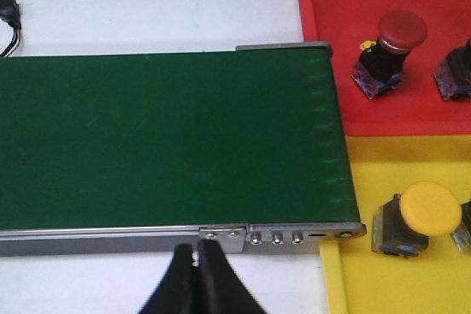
How wide is the red button near (401,28) from the gripper's point of view (millimeters)? No need to be exact. Answer: 36 mm
Along the viewing direction, how far away is the red button near (401,28) (millimeters)? No need to be exact. Answer: 342 mm
how far between the small black connector near (6,5) and the yellow tray near (401,311)
In millimeters, please. No need to be exact. Answer: 472 mm
Which is closer: the yellow-capped button near (430,208), the small black connector near (6,5)? Answer: the yellow-capped button
Checking: how far is the yellow tray from my camera right now (millimeters)? No need to be exact. Answer: 322 mm
